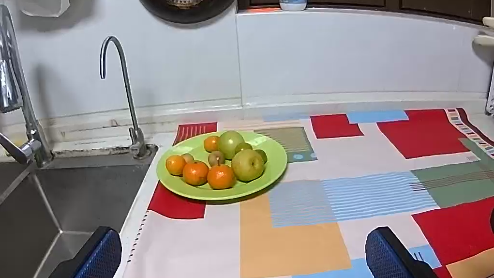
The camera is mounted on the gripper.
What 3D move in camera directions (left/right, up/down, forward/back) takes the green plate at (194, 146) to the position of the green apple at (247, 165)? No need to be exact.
10 cm right, 3 cm down, 12 cm back
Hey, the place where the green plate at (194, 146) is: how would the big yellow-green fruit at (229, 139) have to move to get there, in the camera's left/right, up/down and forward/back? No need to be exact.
7 cm left, 1 cm down, 5 cm forward
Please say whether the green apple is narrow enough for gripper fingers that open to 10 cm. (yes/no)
yes
